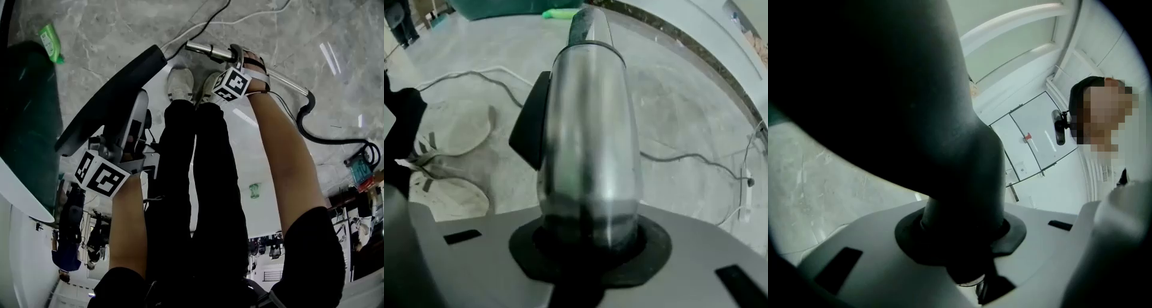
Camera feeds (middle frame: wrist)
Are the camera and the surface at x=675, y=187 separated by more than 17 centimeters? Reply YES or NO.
YES
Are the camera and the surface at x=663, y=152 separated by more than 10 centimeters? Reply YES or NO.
YES
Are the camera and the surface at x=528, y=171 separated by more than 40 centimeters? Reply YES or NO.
NO
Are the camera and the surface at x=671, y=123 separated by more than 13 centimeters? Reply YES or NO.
YES
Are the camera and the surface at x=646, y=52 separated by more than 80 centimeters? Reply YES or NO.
NO
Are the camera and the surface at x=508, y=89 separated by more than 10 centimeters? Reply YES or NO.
YES
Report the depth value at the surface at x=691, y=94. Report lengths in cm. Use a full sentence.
The range from the camera to the surface at x=691, y=94 is 31.4 centimeters.
